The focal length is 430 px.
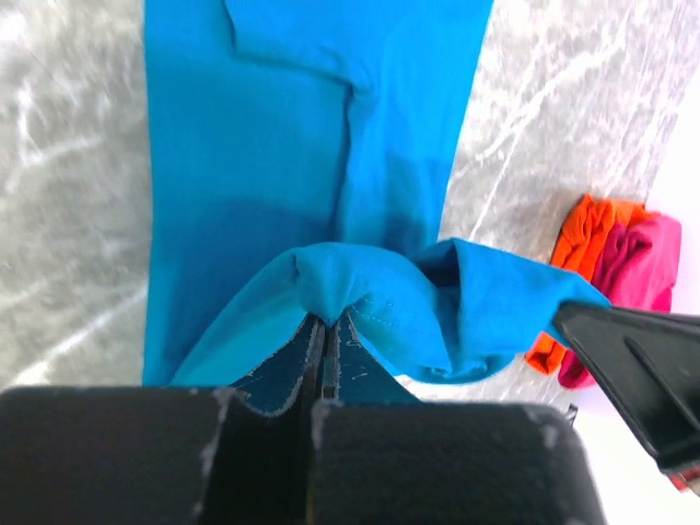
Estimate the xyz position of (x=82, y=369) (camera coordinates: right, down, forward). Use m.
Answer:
(-0.123, 0.048, 0.195)

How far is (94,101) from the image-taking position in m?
0.164

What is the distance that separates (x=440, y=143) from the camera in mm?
289

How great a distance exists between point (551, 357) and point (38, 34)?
1.724ft

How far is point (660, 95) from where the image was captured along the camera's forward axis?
19.91 inches

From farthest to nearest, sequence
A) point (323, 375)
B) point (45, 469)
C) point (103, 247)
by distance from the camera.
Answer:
point (103, 247) → point (323, 375) → point (45, 469)

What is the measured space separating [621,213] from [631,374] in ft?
1.138

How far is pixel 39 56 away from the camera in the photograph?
5.89 inches

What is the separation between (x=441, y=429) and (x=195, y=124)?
187mm

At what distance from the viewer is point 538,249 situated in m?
0.440

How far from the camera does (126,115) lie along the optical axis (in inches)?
6.77

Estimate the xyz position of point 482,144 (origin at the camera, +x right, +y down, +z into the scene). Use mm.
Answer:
(102, -91, 323)

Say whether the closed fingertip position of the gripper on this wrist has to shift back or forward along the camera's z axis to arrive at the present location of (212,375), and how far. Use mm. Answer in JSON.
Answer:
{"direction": "forward", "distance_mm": 53}

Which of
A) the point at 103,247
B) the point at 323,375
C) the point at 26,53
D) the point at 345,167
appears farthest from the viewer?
the point at 345,167

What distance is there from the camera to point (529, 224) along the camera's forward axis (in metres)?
0.411

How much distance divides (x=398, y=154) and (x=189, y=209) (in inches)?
5.16

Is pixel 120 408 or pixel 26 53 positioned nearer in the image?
pixel 120 408

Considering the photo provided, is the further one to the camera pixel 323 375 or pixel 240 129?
pixel 240 129

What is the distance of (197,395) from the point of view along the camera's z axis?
0.034 meters

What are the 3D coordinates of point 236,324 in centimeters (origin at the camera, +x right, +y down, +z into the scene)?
(-4.9, 2.6, 18.9)

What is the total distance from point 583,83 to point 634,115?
14.5cm

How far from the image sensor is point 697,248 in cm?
58.6

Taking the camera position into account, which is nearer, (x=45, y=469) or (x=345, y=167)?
(x=45, y=469)

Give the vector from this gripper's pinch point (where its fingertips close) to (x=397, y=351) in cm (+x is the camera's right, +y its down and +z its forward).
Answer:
(2.4, 1.5, 1.2)

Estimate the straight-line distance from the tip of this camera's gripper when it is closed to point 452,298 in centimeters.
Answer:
6.8

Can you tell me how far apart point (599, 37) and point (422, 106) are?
232mm

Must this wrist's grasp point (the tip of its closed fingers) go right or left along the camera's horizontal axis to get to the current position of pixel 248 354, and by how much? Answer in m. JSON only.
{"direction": "left", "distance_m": 0.039}
